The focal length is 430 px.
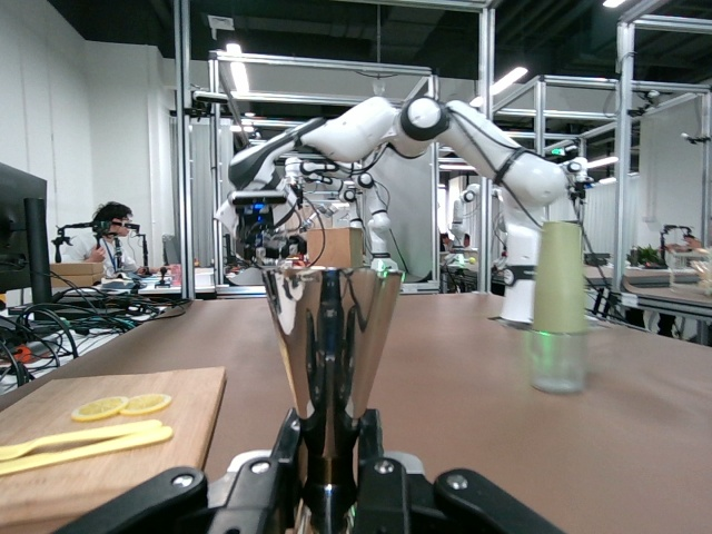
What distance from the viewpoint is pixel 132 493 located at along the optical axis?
0.342 ft

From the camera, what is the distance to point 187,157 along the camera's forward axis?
1.550 m

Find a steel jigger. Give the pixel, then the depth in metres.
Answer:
(330, 333), 0.110 metres

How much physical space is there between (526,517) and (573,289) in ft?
1.756

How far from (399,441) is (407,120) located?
2.360ft

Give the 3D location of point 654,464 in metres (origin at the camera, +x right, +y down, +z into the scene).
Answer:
(0.270, 0.177, 0.391)

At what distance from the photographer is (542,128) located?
236.3 centimetres

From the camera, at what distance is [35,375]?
0.696m

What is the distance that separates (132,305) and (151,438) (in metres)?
1.088

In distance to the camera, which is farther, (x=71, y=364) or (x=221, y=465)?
(x=71, y=364)

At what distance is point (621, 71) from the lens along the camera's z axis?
1.783 meters

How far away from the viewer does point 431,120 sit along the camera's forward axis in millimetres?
928

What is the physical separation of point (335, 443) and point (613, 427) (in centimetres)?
46.7

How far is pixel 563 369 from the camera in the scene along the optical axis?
1.886ft

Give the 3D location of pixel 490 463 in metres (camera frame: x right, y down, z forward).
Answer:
(0.121, 0.178, 0.397)

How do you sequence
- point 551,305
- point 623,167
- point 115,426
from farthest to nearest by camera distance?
point 623,167 → point 551,305 → point 115,426

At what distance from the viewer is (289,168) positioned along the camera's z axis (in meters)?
0.965

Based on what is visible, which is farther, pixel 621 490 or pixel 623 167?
pixel 623 167
